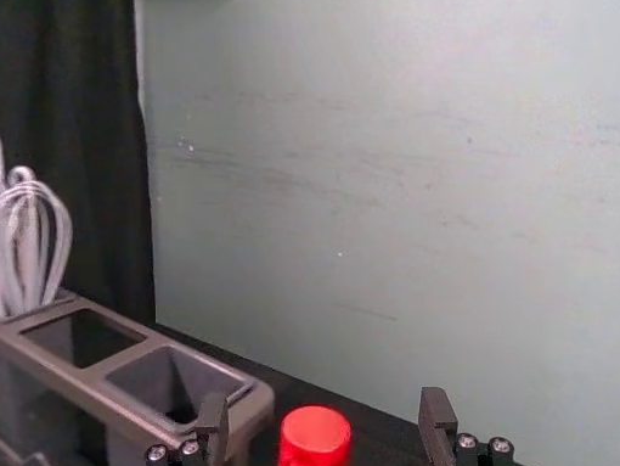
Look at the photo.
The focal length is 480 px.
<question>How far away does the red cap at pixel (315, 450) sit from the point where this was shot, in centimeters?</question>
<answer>19</answer>
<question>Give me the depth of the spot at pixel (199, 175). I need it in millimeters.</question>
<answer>904</answer>
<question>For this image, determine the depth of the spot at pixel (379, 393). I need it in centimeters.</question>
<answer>83</answer>
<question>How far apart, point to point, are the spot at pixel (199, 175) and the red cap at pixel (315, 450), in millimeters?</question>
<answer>771</answer>
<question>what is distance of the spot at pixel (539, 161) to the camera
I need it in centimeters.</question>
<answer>63</answer>
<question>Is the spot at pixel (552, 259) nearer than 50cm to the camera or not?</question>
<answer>No.</answer>
